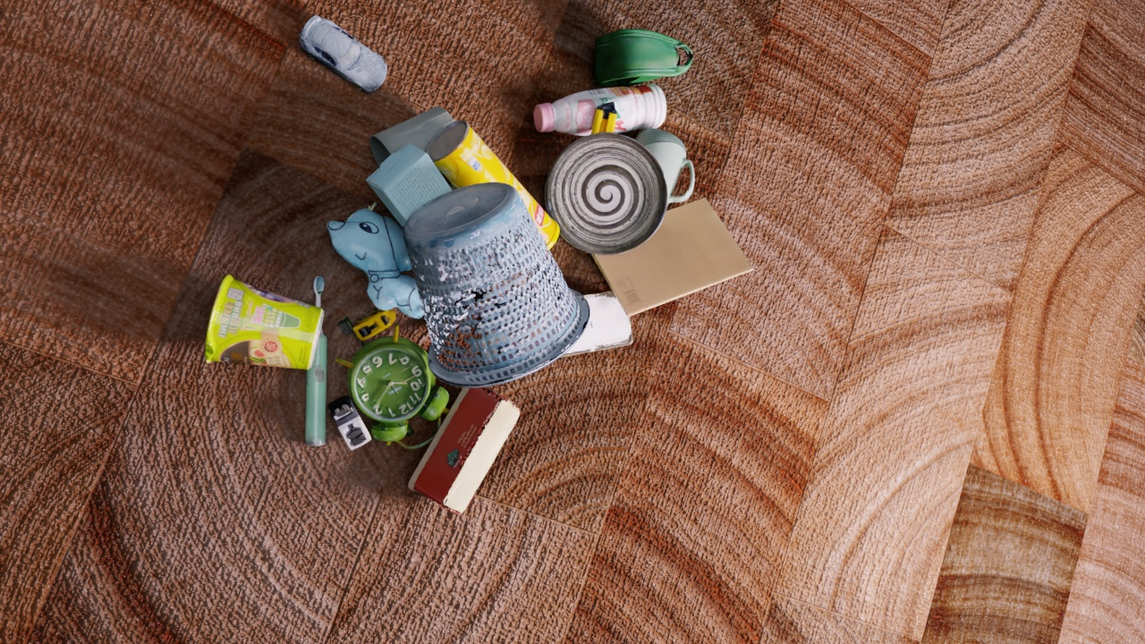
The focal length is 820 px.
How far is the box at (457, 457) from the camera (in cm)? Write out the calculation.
Opposite edges: (496, 393), (433, 500)
True size across the line of sight: about 16.9 cm
Size in the image = sqrt((496 - 433)^2 + (500 - 393)^2) = 124 px
Depth = focal length * true size / size in the image = 820 * 16.9 / 124 = 111.8 cm
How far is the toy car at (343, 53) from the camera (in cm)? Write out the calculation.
Opposite edges: (303, 26), (384, 82)
True size across the line of sight: about 13.2 cm
Size in the image = sqrt((384 - 303)^2 + (82 - 26)^2) = 98 px
Depth = focal length * true size / size in the image = 820 * 13.2 / 98 = 110.4 cm
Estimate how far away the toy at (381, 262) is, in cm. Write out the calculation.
Opposite edges: (369, 208), (405, 314)
True size across the line of sight: about 15.0 cm
Size in the image = sqrt((405 - 369)^2 + (314 - 208)^2) = 112 px
Depth = focal length * true size / size in the image = 820 * 15.0 / 112 = 109.8 cm
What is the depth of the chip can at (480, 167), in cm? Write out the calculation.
Opposite edges: (441, 130), (548, 249)
True size across the line of sight: about 21.8 cm
Size in the image = sqrt((548 - 441)^2 + (249 - 130)^2) = 160 px
Depth = focal length * true size / size in the image = 820 * 21.8 / 160 = 111.7 cm
